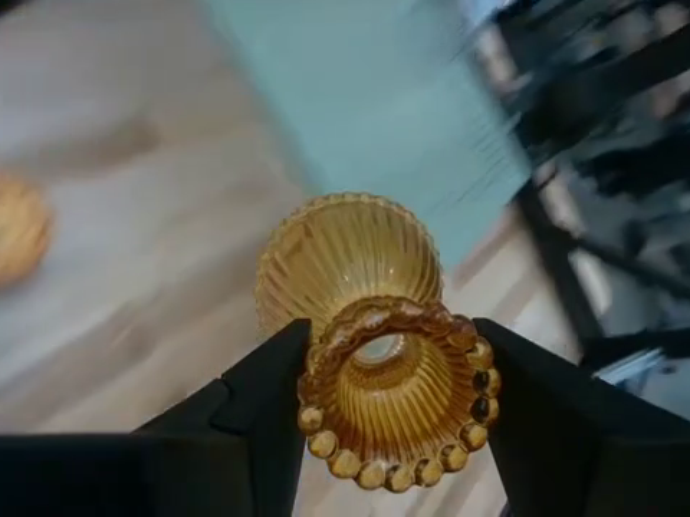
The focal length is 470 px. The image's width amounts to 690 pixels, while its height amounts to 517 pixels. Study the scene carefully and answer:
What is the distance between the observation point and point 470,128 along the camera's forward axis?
16.42 inches

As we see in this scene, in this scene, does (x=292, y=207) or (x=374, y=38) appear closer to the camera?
(x=374, y=38)

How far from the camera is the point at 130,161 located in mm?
346

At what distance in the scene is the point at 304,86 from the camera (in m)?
0.271

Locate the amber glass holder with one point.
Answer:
[377,345]

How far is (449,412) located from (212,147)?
0.359 meters

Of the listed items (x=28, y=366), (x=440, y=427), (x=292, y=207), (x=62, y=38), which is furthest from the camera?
(x=292, y=207)

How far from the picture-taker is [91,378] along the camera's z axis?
0.946ft

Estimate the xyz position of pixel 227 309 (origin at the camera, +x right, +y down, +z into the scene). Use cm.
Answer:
(-9.2, 4.0, 36.7)

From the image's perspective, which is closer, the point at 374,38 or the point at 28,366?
the point at 28,366

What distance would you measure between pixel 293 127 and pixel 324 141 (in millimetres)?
20

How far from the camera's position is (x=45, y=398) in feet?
0.882

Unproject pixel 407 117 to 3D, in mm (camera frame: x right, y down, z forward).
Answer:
(47, -105, 346)

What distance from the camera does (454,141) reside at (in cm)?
39.1

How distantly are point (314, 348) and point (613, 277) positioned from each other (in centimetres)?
73.4

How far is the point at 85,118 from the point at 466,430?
1.136 feet

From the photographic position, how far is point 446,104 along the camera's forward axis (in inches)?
15.65

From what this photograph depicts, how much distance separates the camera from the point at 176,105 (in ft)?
1.268
